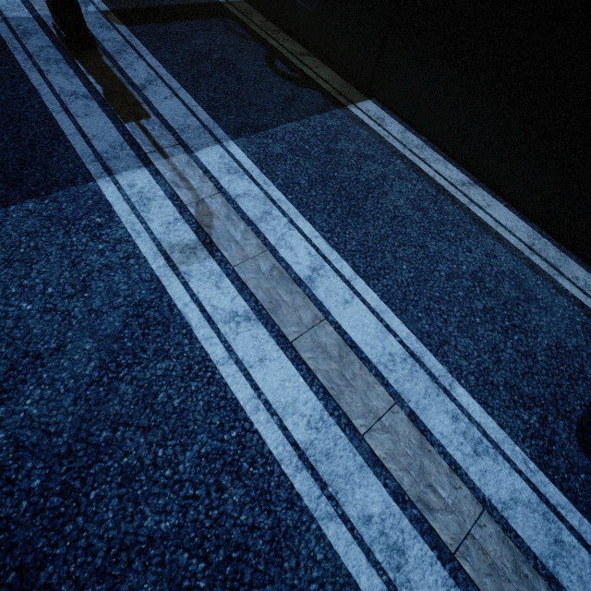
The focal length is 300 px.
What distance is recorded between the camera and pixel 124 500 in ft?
8.37

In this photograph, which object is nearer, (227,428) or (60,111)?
(227,428)

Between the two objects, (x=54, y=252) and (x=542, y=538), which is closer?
(x=542, y=538)

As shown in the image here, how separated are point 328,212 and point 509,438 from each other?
12.2ft

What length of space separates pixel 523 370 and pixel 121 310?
5009 mm

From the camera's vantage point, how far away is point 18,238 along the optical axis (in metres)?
3.58

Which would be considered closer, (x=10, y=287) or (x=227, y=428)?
(x=227, y=428)

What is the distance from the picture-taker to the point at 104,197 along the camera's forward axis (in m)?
4.09

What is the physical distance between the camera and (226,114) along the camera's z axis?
17.9 feet

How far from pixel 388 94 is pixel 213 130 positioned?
12.7 ft

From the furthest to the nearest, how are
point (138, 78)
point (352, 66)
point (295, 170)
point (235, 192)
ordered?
point (352, 66) > point (138, 78) > point (295, 170) > point (235, 192)

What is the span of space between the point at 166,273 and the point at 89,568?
9.07ft

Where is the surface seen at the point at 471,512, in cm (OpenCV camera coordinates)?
(174, 214, 292)

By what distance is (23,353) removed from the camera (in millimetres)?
2980

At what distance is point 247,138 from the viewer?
206 inches

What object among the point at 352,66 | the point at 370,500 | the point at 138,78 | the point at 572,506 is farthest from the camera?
the point at 352,66

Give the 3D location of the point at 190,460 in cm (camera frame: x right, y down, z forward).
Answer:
(-98, 154, 277)

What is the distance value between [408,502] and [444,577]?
2.00 ft

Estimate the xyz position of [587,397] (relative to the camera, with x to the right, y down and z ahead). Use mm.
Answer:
(3746, 1308, 3787)

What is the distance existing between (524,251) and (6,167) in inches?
312

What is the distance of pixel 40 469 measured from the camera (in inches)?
101

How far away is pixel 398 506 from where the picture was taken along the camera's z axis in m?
2.89

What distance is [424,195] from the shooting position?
525cm
